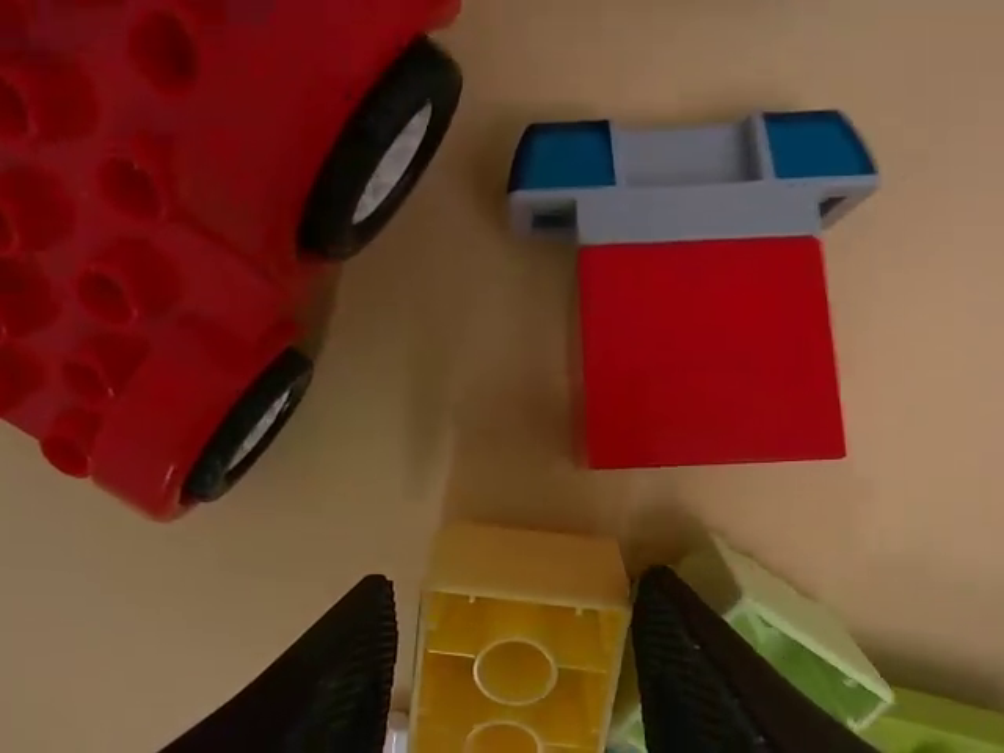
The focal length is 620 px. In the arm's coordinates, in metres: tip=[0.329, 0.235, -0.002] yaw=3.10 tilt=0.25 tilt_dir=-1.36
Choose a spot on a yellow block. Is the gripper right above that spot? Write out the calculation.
Yellow block: pixel (518, 673)
Where the gripper would land: (518, 604)
Error right in the picture ≈ 0.001 m
Error up in the picture ≈ -0.013 m
Picture right, in the arm's axes = (cos(yaw), sin(yaw)) = (cos(3.10), sin(3.10)) = (-0.999, 0.042)
Picture up, in the arm's axes = (-sin(yaw), cos(yaw)) = (-0.042, -0.999)
Move = error right × picture right + error up × picture up = 0.001 × (-0.999, 0.042) + (-0.013) × (-0.042, -0.999) = (0.000, 0.013) m
New position = tip + move = (0.329, 0.235) + (0.000, 0.013) = (0.329, 0.248) m
Length of the move = √(0.000² + 0.013²) = 0.013 m
Lined up (within 0.02 m)? 0.013 < 0.02, so yes
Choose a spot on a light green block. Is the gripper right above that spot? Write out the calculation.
Light green block: pixel (793, 636)
Where the gripper would land: (518, 604)
Error right in the picture ≈ 0.041 m
Error up in the picture ≈ -0.003 m
Picture right, in the arm's axes = (cos(yaw), sin(yaw)) = (cos(3.10), sin(3.10)) = (-0.999, 0.042)
Picture up, in the arm's axes = (-sin(yaw), cos(yaw)) = (-0.042, -0.999)
Move = error right × picture right + error up × picture up = 0.041 × (-0.999, 0.042) + (-0.003) × (-0.042, -0.999) = (-0.041, 0.005) m
New position = tip + move = (0.329, 0.235) + (-0.041, 0.005) = (0.288, 0.240) m
Length of the move = √((-0.041)² + 0.005²) = 0.041 m
Lined up (within 0.02 m)? 0.041 ≥ 0.02, so no
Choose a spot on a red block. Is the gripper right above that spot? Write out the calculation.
Red block: pixel (714, 353)
Where the gripper would land: (518, 604)
Error right in the picture ≈ 0.026 m
Error up in the picture ≈ 0.040 m
Picture right, in the arm's axes = (cos(yaw), sin(yaw)) = (cos(3.10), sin(3.10)) = (-0.999, 0.042)
Picture up, in the arm's axes = (-sin(yaw), cos(yaw)) = (-0.042, -0.999)
Move = error right × picture right + error up × picture up = 0.026 × (-0.999, 0.042) + 0.040 × (-0.042, -0.999) = (-0.028, -0.039) m
New position = tip + move = (0.329, 0.235) + (-0.028, -0.039) = (0.301, 0.196) m
Length of the move = √((-0.028)² + (-0.039)²) = 0.048 m
Lined up (within 0.02 m)? 0.048 ≥ 0.02, so no
